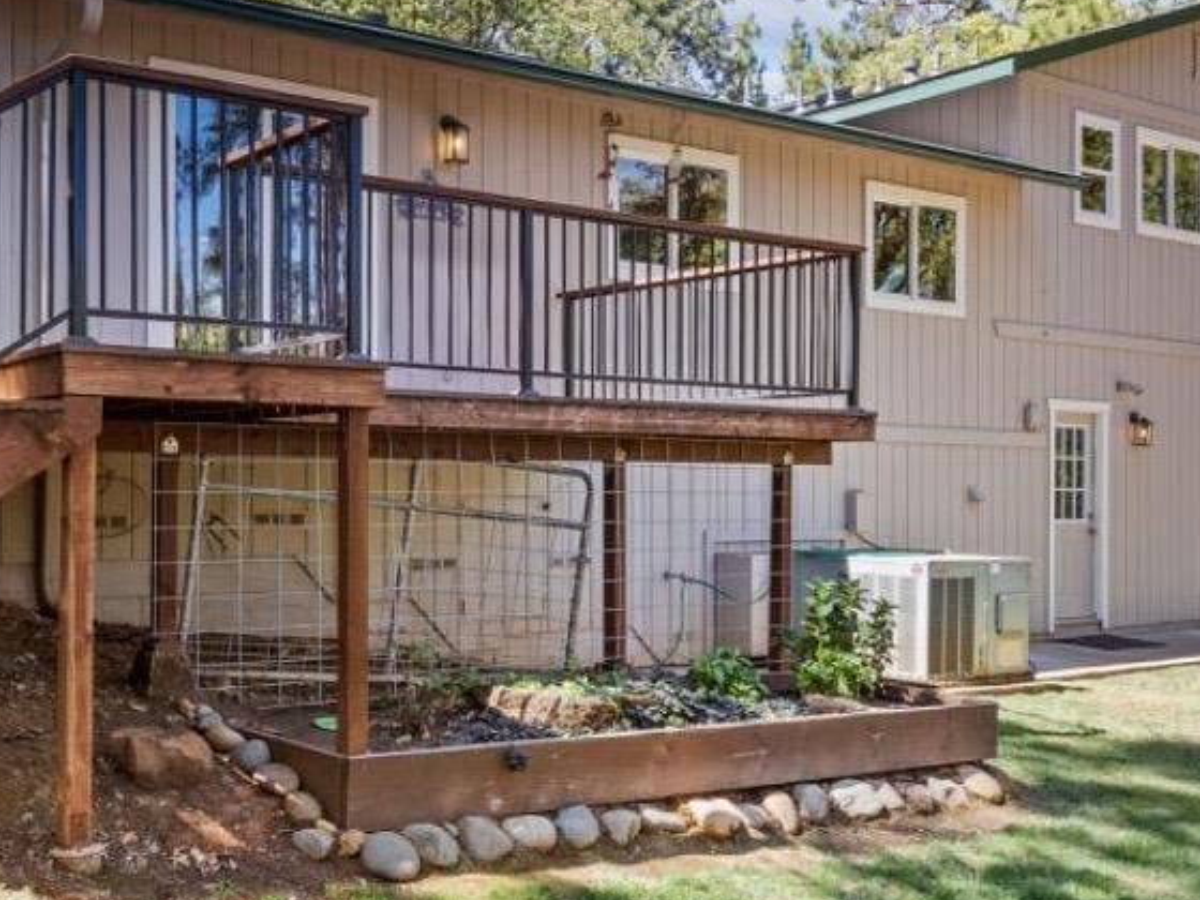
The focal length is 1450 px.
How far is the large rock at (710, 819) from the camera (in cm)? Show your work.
Edge pixels: (684, 818), (748, 818)
True size ≈ 26.5 cm
Apparent size = 748 − 684 = 64 px
Distance from the camera = focal length × true size / apparent size = 1450 × 26.5 / 64 = 600.4 cm
